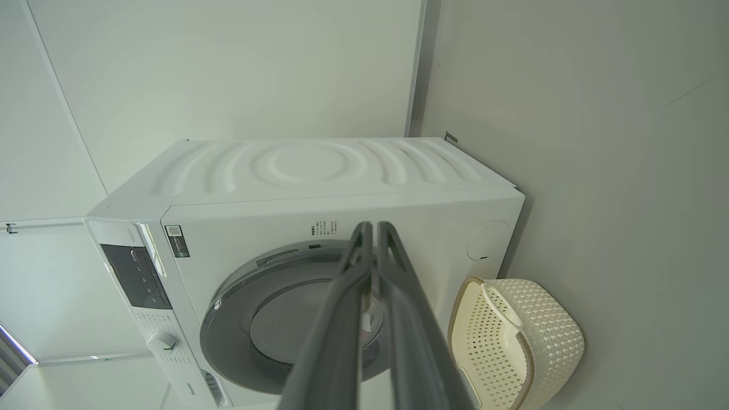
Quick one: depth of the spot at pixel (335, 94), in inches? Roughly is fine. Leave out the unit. 36
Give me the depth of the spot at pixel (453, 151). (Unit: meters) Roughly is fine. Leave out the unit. 0.80
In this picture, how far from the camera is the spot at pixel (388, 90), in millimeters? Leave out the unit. 936
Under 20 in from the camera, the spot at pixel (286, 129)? No
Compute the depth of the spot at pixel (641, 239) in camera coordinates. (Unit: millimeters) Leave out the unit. 371
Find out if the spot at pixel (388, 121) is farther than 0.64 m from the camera Yes
